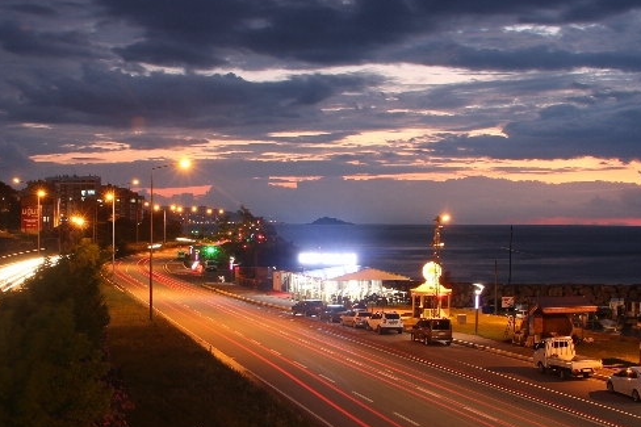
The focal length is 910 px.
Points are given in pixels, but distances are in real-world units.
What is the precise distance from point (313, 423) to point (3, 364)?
14.2 m

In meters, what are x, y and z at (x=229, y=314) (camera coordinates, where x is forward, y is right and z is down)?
(63.76, -6.41, 7.13)

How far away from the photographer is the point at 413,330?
165ft

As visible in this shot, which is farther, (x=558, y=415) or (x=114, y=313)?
(x=114, y=313)

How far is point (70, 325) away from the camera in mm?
13496

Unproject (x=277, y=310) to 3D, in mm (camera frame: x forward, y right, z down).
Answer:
(69526, -3269, 7475)

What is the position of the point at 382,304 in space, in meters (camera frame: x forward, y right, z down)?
(72.34, 4.98, 7.26)

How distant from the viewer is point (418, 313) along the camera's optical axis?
60.2 m

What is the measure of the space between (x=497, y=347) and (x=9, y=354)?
36.1m

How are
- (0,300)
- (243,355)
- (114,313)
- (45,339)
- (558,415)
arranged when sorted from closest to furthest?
(45,339), (0,300), (558,415), (243,355), (114,313)

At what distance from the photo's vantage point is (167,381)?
1138 inches

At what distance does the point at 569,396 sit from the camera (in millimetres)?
32311

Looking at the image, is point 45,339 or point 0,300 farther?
point 0,300

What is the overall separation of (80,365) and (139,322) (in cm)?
3694

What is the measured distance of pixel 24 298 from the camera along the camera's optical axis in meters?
22.2

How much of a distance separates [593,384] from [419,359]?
911 centimetres

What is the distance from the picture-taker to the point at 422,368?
128ft

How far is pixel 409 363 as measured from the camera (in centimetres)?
4070

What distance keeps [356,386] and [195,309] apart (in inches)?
1358

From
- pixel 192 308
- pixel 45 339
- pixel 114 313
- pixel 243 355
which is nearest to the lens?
pixel 45 339

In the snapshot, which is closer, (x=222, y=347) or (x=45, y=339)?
(x=45, y=339)

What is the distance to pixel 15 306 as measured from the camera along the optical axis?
2136 centimetres

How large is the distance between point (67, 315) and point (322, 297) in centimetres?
6582
